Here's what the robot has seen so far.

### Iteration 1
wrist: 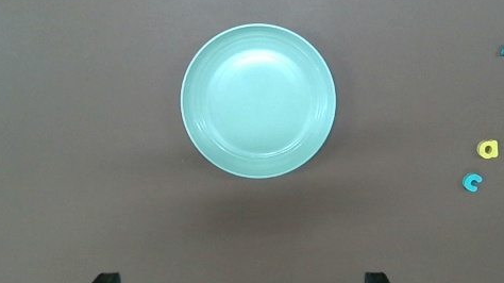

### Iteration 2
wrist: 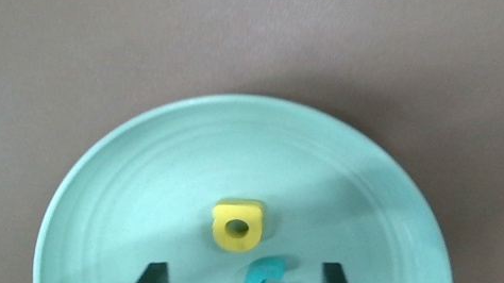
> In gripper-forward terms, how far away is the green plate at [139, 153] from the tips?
The forward offset of the green plate at [139, 153] from the gripper's fingertips along the gripper's pointing direction is 0.036 m.
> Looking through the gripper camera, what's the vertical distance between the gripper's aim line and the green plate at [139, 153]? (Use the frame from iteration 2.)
According to the wrist camera, the green plate at [139, 153] sits relative to the claw's center line at 0.046 m up.
